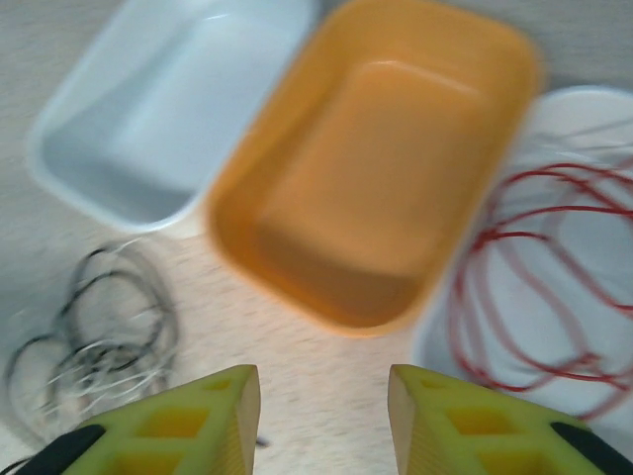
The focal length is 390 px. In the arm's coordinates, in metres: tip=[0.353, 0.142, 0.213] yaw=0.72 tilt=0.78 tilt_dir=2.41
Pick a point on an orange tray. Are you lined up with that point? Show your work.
Orange tray: pixel (343, 203)
Where the gripper would land if lowered straight down: (355, 373)
Offset right in the image: about -0.004 m
Offset up in the image: about 0.131 m
Image right, in the arm's axes = (cos(yaw), sin(yaw)) = (cos(0.72), sin(0.72)) = (0.752, 0.659)
Image up, in the arm's axes = (-sin(yaw), cos(yaw)) = (-0.659, 0.752)
Move = offset right * image right + offset up * image up = -0.004 * (0.752, 0.659) + 0.131 * (-0.659, 0.752) = (-0.089, 0.096) m
Goal = tip + move = (0.353, 0.142) + (-0.089, 0.096) = (0.264, 0.238) m
Length of the move = sqrt((-0.089)^2 + 0.096^2) = 0.131 m
Lined up (within 0.02 m)? 0.131 >= 0.02, so no
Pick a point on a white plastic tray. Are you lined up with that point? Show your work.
White plastic tray: pixel (135, 136)
Where the gripper would land if lowered straight down: (355, 373)
Offset right in the image: about -0.198 m
Offset up in the image: about 0.214 m
Image right, in the arm's axes = (cos(yaw), sin(yaw)) = (cos(0.72), sin(0.72)) = (0.752, 0.659)
Image up, in the arm's axes = (-sin(yaw), cos(yaw)) = (-0.659, 0.752)
Move = offset right * image right + offset up * image up = -0.198 * (0.752, 0.659) + 0.214 * (-0.659, 0.752) = (-0.290, 0.030) m
Goal = tip + move = (0.353, 0.142) + (-0.290, 0.030) = (0.063, 0.172) m
Length of the move = sqrt((-0.290)^2 + 0.030^2) = 0.292 m
Lined up (within 0.02 m)? 0.292 >= 0.02, so no
